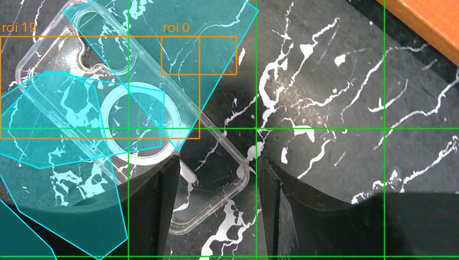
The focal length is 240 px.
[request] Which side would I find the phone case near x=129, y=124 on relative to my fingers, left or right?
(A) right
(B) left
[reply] (B)
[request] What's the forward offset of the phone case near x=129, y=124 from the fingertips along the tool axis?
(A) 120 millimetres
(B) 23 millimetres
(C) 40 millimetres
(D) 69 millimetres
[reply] (B)
